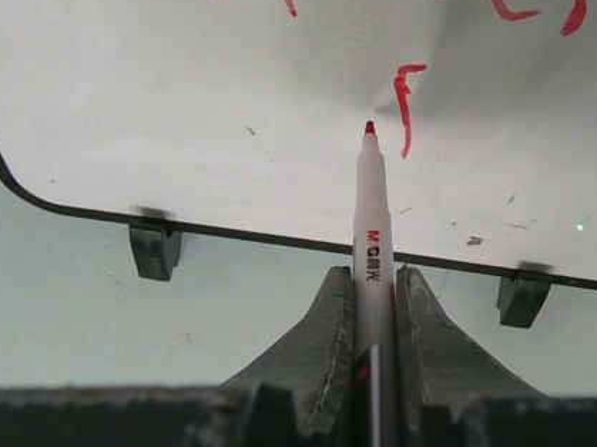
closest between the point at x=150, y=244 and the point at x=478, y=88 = point at x=478, y=88
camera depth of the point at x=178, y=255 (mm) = 278
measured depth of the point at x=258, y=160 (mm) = 221
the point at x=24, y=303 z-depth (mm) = 289
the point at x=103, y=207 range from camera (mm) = 257
